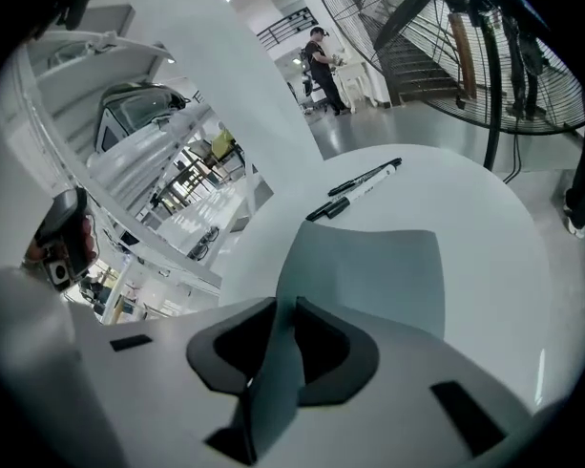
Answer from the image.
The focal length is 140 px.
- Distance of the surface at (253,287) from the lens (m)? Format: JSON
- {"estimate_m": 0.208}
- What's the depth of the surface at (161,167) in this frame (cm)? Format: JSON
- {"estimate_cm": 71.0}
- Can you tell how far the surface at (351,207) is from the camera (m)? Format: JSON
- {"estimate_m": 0.208}
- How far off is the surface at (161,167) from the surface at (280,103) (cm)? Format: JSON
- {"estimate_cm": 91.6}
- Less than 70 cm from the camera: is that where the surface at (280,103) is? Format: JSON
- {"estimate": true}
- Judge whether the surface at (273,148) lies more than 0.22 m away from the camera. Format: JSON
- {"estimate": true}
